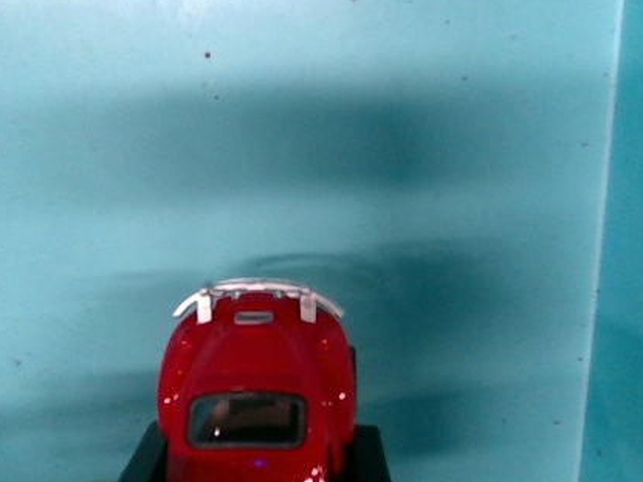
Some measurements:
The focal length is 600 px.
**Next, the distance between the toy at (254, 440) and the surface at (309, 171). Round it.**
roughly 3 inches

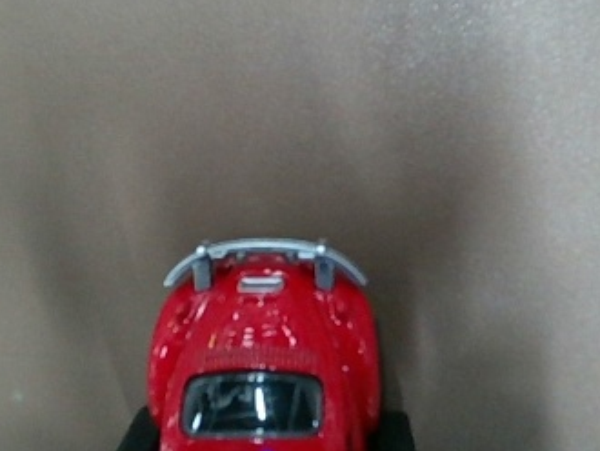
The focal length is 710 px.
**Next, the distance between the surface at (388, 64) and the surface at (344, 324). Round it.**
roughly 2 inches

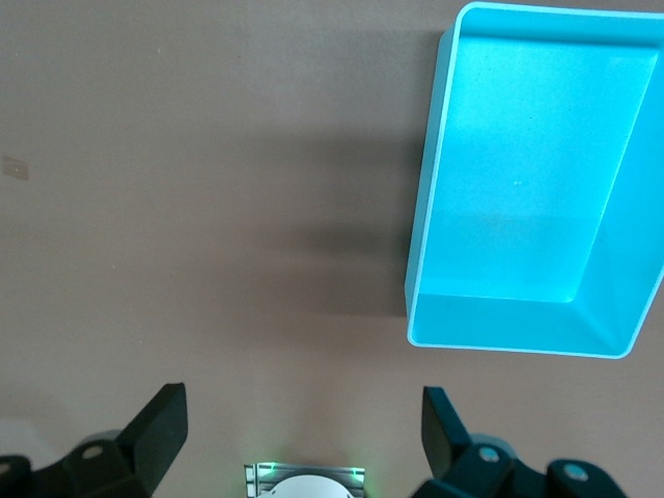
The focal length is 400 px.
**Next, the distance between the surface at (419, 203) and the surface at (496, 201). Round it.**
roughly 4 inches

